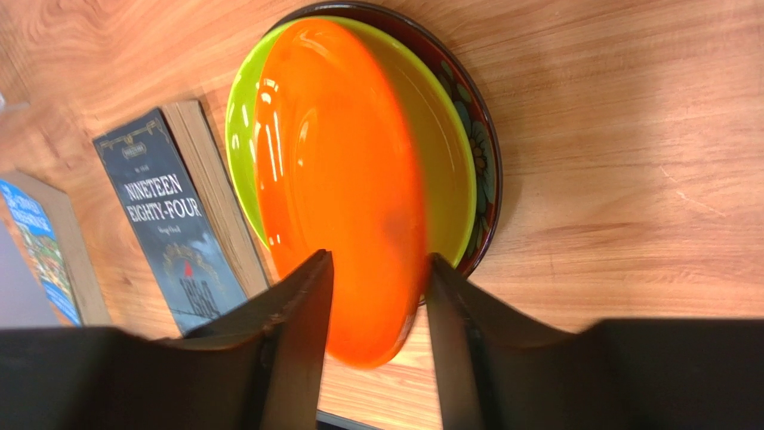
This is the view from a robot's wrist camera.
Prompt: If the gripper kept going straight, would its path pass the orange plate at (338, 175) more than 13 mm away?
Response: yep

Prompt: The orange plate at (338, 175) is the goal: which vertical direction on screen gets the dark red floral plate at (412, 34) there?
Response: down

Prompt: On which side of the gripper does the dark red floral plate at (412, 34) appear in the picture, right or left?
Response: right

